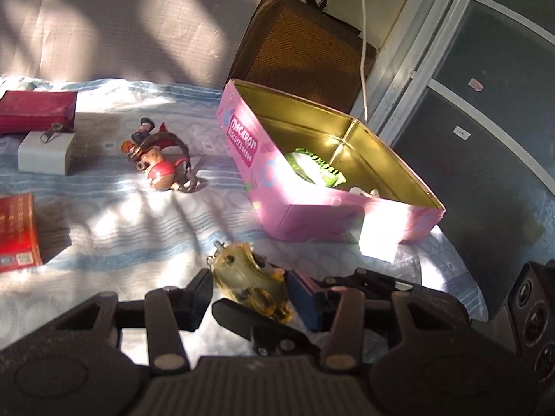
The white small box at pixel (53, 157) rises 0.026 m from the bed.
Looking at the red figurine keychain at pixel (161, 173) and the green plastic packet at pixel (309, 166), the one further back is the green plastic packet.
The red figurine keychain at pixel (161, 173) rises 0.042 m from the bed.
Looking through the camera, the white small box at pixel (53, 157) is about 0.221 m away.
